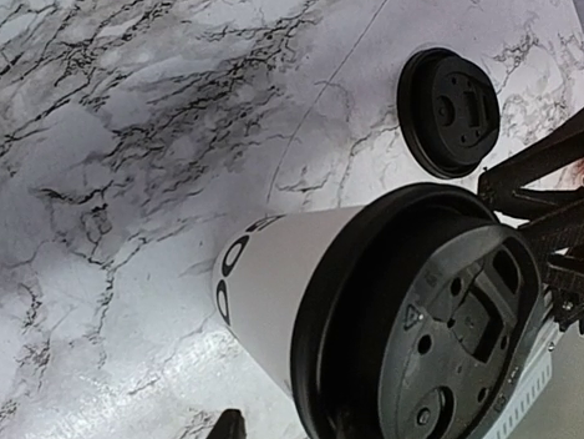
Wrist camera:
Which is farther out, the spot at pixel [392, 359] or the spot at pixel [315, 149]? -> spot at pixel [315, 149]
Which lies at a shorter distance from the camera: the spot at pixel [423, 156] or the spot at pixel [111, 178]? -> spot at pixel [111, 178]
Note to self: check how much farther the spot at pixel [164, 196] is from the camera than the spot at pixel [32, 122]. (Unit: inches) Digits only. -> 1.2
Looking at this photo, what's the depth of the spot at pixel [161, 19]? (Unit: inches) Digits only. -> 6.8
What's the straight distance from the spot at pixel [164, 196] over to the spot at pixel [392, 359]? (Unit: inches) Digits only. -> 5.1
